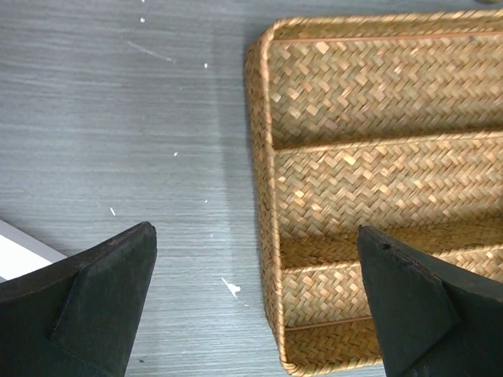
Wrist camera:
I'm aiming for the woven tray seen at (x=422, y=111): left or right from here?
right
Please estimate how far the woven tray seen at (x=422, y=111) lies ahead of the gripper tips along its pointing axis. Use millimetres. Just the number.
156
